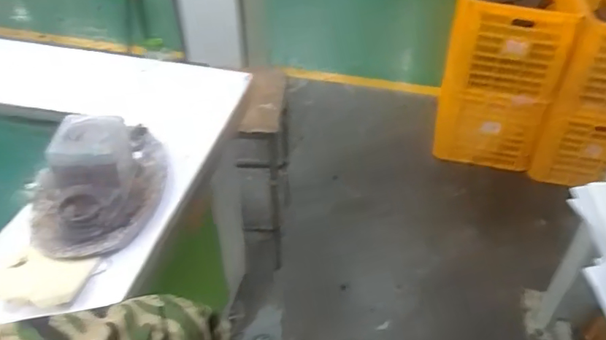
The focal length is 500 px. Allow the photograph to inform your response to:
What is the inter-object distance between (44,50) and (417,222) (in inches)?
57.50

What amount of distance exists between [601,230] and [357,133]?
1.529 metres

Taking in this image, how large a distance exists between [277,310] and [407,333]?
433 mm

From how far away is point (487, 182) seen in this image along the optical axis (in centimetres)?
218.1

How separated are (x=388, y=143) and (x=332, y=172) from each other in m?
0.309

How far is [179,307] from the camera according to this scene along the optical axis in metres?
0.735

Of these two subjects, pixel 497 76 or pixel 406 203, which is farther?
pixel 406 203

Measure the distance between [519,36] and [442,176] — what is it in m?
0.733

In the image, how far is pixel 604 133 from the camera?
185.1 centimetres

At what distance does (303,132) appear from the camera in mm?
2459

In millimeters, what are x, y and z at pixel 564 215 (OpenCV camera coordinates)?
(1036, 182, 1899)

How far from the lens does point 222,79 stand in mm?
1336

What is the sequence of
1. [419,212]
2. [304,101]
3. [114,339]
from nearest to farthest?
[114,339], [419,212], [304,101]

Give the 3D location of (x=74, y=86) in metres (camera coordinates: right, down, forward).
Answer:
(-0.579, -0.215, 1.373)

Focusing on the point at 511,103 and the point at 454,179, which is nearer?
the point at 511,103

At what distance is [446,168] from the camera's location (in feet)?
7.538

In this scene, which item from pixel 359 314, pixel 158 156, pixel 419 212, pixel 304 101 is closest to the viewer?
pixel 158 156

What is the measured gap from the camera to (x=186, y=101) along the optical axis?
4.464ft

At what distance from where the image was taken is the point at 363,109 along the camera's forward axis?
2.528m

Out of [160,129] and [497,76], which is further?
[497,76]

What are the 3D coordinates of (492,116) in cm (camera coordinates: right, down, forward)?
(78.7, -22.3, 201.6)

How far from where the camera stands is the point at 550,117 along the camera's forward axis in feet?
6.292

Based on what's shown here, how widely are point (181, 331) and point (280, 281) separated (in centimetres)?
107.7
